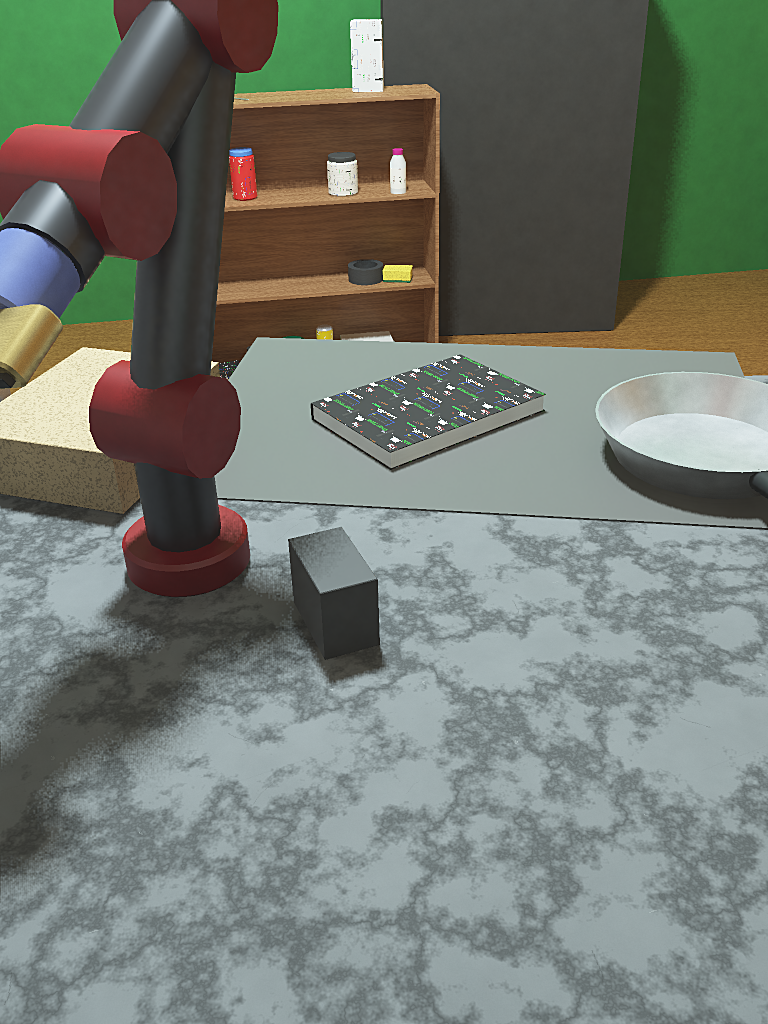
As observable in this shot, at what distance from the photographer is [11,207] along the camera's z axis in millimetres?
685

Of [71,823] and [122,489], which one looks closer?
[71,823]

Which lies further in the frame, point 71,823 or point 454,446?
point 454,446

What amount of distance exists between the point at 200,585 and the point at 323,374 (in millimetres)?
486

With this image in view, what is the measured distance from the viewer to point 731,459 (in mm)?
1038

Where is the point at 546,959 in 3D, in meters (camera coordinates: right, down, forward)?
(0.094, 0.258, 0.557)

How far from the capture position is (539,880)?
1.975ft

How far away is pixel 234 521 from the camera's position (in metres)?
0.90

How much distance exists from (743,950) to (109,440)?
59.4 cm

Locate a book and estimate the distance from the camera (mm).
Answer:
(426,410), 1117 mm

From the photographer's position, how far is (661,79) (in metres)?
3.48

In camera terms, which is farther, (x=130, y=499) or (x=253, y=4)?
(x=130, y=499)

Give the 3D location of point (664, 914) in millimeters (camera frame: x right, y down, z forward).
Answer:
(168, 242, 580)

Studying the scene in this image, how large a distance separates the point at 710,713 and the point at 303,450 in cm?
54.2

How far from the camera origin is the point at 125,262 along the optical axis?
3509mm

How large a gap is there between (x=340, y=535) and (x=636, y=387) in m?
0.48

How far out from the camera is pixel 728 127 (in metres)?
3.61

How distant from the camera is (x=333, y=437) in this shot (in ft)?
3.65
